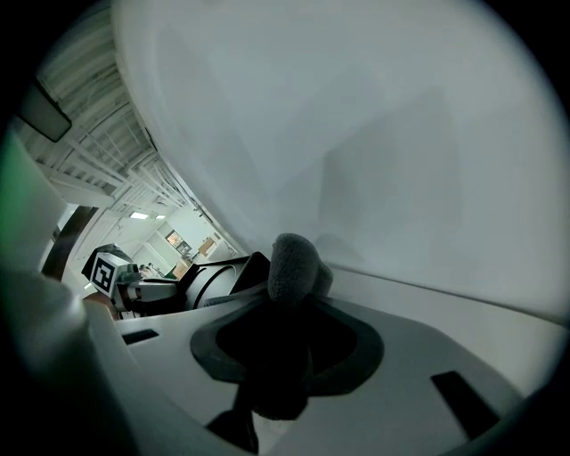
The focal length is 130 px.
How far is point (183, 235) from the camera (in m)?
5.38
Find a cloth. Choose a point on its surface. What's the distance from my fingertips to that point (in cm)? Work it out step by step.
Where the fingertips would meet: at (279, 290), depth ≈ 10.7 cm
Cloth: at (294, 263), depth ≈ 10.0 cm
Forward = object depth - fingertip depth = 10.0 - 10.7 = -0.7 cm
Right of the fingertips ≈ 1.2 cm
Down from the fingertips ≈ -2.6 cm
Straight-line distance = sqrt(forward^2 + right^2 + down^2) = sqrt((-0.7)^2 + 1.2^2 + (-2.6)^2) = 2.9 cm
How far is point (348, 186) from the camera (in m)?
0.10
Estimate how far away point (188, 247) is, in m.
5.64
